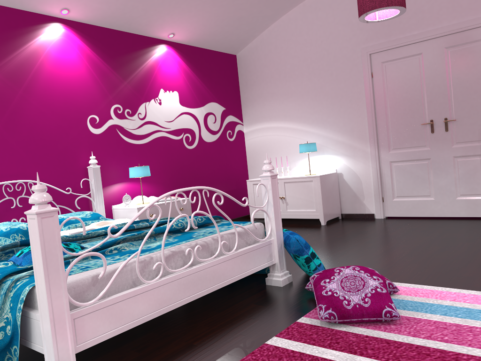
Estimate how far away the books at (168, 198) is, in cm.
471.0
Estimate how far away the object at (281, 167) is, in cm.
572.9
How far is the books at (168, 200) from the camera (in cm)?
470.6
